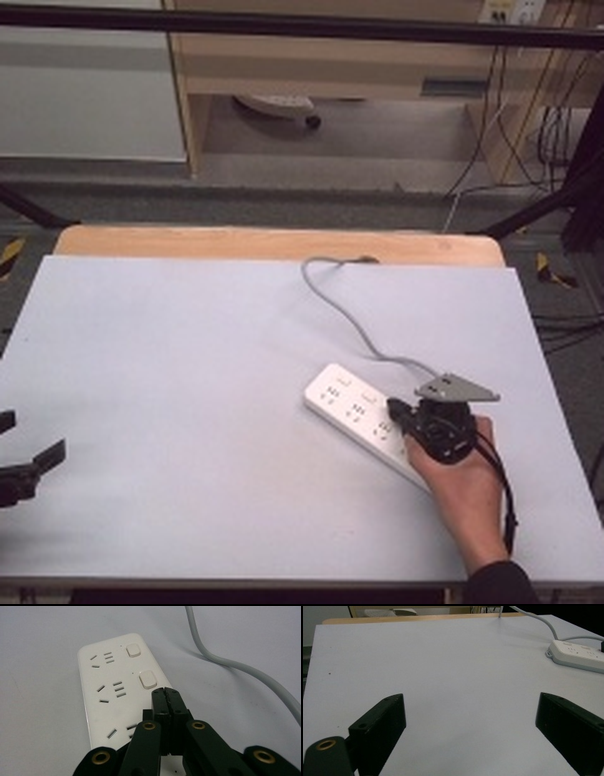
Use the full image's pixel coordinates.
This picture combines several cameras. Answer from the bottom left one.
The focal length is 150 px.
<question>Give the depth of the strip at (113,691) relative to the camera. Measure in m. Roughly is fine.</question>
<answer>Estimated at 0.12 m.</answer>
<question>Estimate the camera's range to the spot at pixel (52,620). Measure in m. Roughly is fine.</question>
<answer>0.26 m or so.</answer>
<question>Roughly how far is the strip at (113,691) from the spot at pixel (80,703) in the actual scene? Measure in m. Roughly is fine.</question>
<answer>Straight line: 0.05 m.</answer>
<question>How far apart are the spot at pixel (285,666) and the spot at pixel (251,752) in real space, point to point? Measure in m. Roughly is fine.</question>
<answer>Estimated: 0.16 m.</answer>
